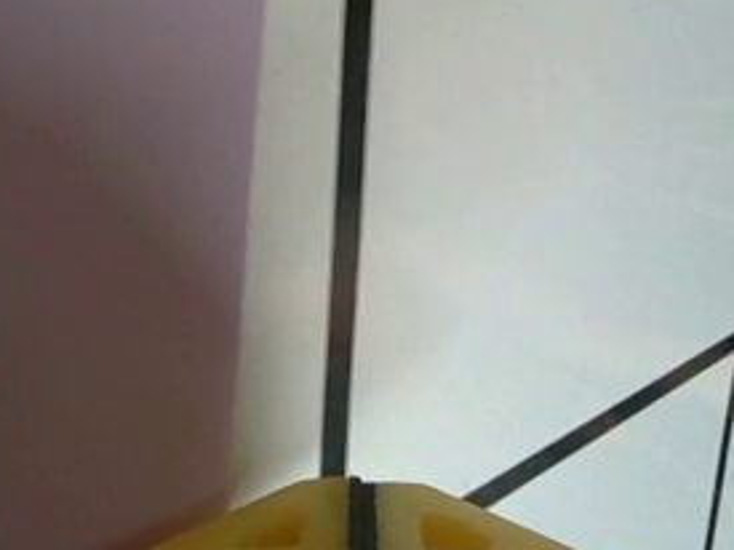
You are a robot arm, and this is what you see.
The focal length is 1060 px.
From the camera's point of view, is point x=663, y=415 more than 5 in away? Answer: yes
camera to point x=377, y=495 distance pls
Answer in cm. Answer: 8.9 cm.
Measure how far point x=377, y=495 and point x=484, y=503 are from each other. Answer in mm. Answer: approx 51 mm
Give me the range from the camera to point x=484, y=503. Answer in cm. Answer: Looks like 13.7 cm.
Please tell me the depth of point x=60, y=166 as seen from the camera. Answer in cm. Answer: I'd estimate 7.6 cm.
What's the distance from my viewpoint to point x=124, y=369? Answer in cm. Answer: Estimated at 8.7 cm.
